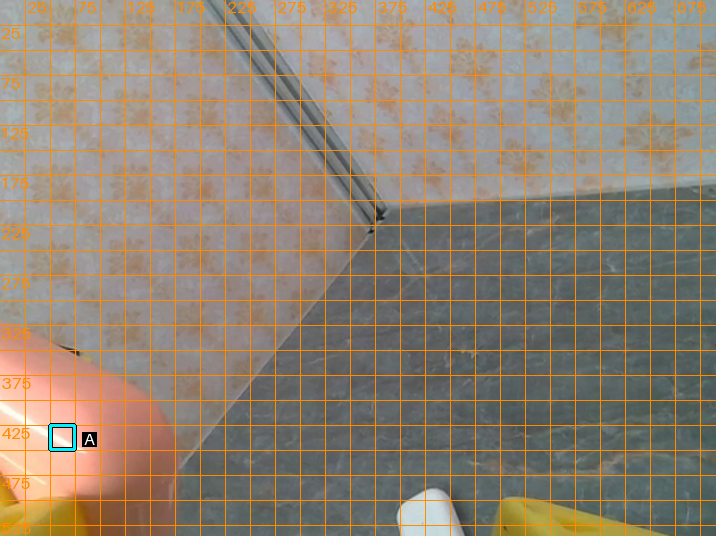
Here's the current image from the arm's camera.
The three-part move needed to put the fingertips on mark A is 0.04 meters to the left, 0.02 meters up and 0.00 meters forward.
